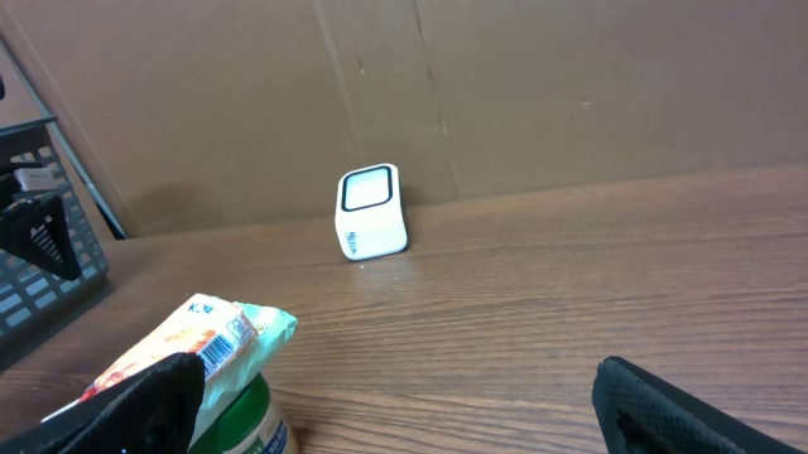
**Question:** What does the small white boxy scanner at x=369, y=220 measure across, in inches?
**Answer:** 3.5in.

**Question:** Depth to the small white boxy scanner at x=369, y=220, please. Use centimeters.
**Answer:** 53.1cm.

